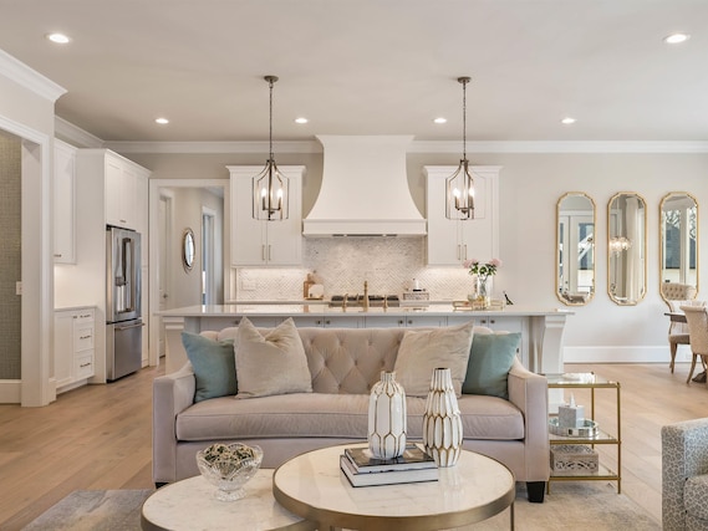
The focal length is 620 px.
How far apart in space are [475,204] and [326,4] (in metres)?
4.16

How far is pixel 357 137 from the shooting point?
7474 millimetres

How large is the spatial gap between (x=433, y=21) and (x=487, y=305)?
228 cm

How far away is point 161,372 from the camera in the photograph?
7249mm

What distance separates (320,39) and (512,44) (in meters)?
1.39

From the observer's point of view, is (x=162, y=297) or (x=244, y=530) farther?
(x=162, y=297)

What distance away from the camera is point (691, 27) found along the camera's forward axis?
4.15 m

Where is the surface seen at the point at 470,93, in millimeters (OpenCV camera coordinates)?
(1087, -1595, 5734)

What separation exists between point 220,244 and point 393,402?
9.86 metres

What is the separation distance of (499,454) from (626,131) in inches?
217

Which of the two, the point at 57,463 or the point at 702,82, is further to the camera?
the point at 702,82

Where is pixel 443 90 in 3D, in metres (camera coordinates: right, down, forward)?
(0.82, -1.60, 5.62)

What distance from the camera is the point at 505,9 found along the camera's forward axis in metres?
3.92

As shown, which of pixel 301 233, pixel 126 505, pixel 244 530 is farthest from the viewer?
pixel 301 233

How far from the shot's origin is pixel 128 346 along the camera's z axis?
6.92 meters

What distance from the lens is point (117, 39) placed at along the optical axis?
444 cm

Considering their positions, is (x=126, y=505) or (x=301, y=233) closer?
(x=126, y=505)

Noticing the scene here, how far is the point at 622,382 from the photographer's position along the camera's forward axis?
6.32 metres

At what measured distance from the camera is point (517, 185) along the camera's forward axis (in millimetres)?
7845

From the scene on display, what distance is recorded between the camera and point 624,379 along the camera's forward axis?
647 cm

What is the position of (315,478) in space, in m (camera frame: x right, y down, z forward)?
(-0.13, 0.71, 2.09)

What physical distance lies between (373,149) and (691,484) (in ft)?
19.1

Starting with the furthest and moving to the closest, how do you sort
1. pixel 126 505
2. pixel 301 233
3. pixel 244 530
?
pixel 301 233
pixel 126 505
pixel 244 530
